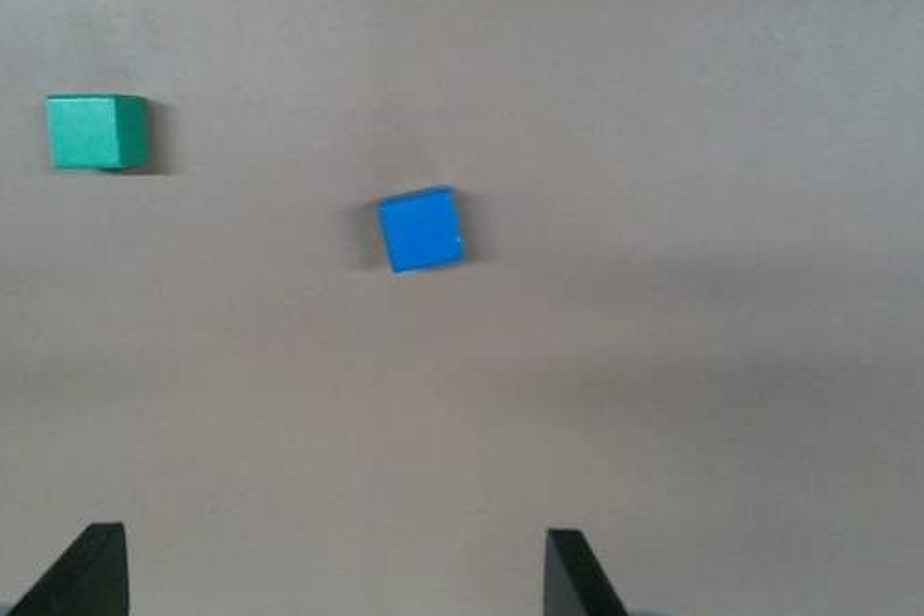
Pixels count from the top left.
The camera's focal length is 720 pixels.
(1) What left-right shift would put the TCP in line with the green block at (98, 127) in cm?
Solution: left by 18
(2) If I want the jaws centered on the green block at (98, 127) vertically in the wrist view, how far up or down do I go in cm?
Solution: up by 13
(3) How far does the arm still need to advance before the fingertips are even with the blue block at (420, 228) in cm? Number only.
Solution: 33
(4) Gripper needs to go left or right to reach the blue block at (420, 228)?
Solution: right
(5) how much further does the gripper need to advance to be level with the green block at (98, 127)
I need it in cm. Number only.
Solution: 33
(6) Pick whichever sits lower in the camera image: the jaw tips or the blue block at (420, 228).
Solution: the jaw tips
